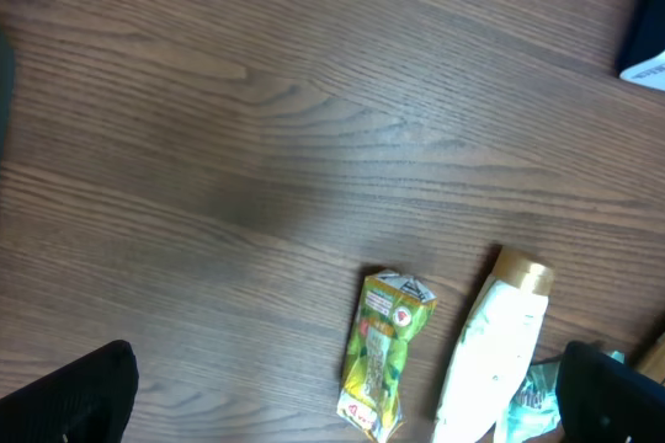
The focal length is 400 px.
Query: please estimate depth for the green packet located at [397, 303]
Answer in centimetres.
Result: around 30.7 cm
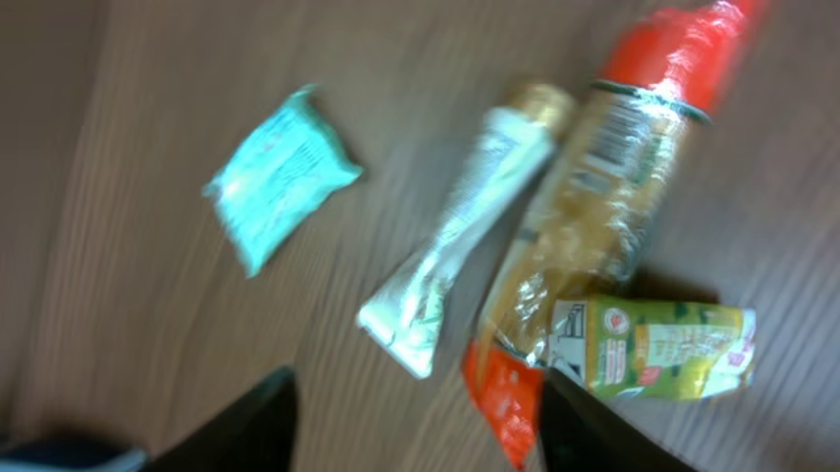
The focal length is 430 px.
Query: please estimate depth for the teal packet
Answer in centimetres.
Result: around 31.6 cm
